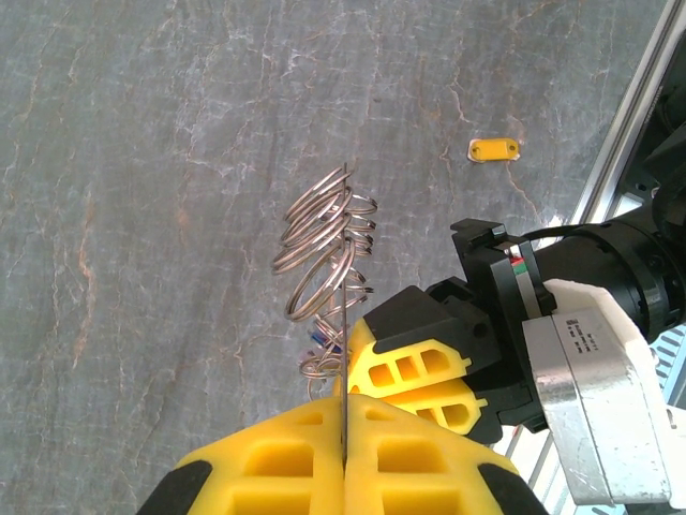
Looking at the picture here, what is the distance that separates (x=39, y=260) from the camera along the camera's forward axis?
439 mm

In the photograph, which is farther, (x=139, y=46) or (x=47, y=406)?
(x=139, y=46)

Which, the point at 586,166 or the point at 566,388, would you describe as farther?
the point at 586,166

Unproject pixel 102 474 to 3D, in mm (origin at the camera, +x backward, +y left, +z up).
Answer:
(-412, 232, -213)

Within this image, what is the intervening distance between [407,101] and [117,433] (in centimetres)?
45.0

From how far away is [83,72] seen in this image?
1.517 ft

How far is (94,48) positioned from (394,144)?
1.150 ft

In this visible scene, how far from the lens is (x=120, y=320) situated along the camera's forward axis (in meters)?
0.429

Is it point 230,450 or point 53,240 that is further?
point 53,240

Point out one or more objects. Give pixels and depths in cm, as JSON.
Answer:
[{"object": "yellow-orange key", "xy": [493, 148], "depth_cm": 42.9}]

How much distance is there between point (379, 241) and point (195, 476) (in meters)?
0.377

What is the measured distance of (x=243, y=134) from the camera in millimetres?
447

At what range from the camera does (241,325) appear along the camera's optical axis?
42.4cm

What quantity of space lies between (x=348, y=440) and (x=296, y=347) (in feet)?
1.169

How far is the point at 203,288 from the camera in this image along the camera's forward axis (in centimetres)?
42.9

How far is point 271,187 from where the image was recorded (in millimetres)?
439

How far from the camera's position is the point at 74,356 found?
42.6cm

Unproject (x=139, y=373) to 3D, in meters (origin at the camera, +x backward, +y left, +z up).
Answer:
(-0.422, 0.199, -0.116)
